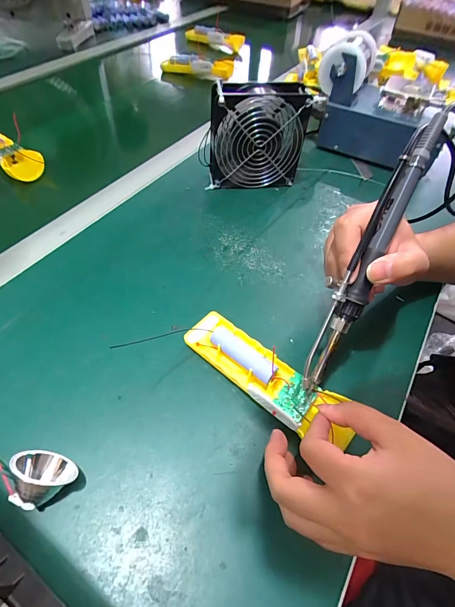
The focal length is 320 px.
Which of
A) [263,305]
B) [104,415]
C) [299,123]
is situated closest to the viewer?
[104,415]

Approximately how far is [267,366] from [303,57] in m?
0.69

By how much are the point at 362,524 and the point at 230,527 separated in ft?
0.32

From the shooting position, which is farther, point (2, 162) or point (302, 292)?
point (2, 162)

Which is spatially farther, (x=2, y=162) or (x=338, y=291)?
(x=2, y=162)

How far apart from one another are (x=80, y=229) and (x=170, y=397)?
0.809ft

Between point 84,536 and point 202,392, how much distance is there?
0.13 metres

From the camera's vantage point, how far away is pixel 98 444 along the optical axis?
0.846 ft

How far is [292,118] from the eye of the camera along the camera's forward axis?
0.40 metres

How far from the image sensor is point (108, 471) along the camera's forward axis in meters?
0.25

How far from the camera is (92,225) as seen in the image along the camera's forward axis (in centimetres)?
39.6

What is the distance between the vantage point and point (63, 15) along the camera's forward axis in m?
0.77

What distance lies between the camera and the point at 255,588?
0.687ft

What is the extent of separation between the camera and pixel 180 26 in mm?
880

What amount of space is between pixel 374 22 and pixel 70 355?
3.802 ft

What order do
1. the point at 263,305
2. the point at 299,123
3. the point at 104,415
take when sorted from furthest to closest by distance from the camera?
the point at 299,123
the point at 263,305
the point at 104,415

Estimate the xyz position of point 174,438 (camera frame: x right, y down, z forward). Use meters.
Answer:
(-0.044, 0.112, 0.265)

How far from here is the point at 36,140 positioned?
1033 mm

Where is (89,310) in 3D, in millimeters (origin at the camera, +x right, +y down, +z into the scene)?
(-141, 7, 327)

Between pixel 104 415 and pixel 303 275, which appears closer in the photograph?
pixel 104 415

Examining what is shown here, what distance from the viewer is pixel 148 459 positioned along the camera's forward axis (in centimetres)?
25.4

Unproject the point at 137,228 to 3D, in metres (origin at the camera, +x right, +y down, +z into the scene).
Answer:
(-0.111, -0.094, 0.400)

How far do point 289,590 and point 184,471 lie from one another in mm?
102
